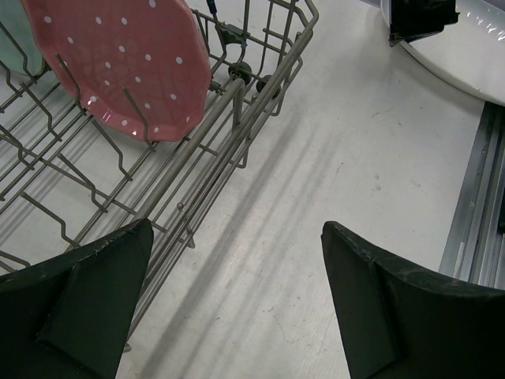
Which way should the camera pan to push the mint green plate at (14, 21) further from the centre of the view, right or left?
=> right
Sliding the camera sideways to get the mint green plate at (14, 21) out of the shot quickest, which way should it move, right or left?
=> right
